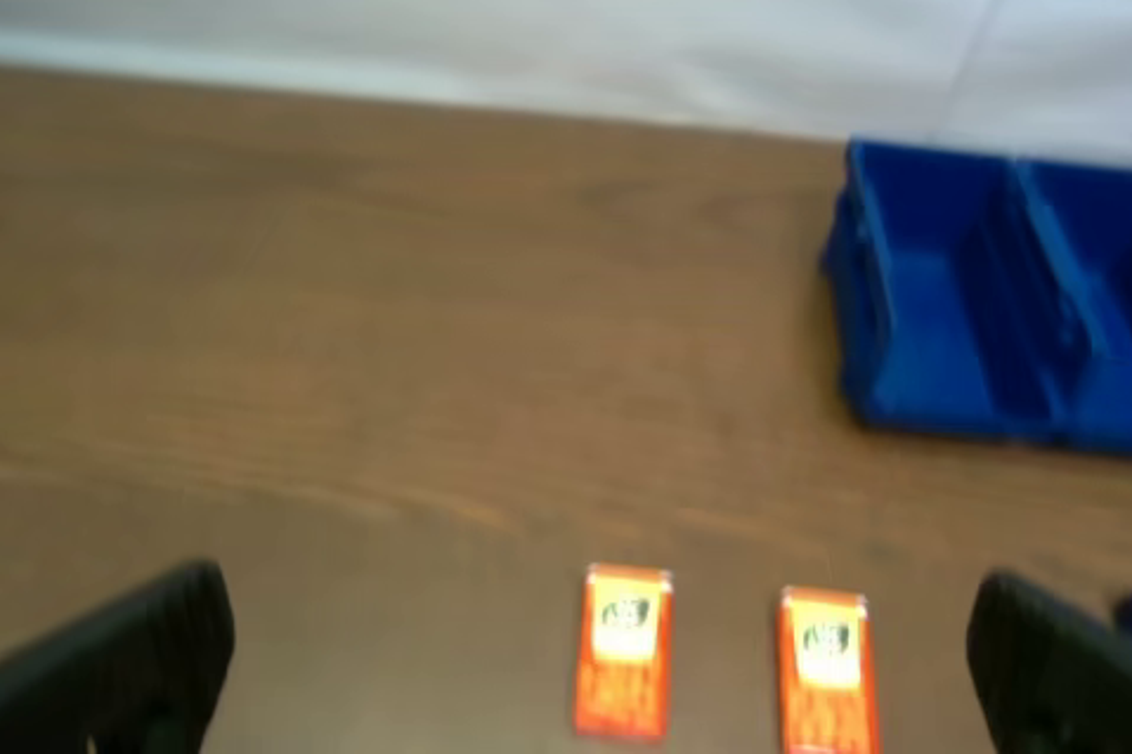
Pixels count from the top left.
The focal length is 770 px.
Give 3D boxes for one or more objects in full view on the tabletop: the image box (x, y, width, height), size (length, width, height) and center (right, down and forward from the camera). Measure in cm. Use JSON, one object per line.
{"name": "orange box", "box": [574, 565, 97, 175], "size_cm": [6.4, 3.7, 1.5], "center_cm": [2.4, 11.5, 32.7]}

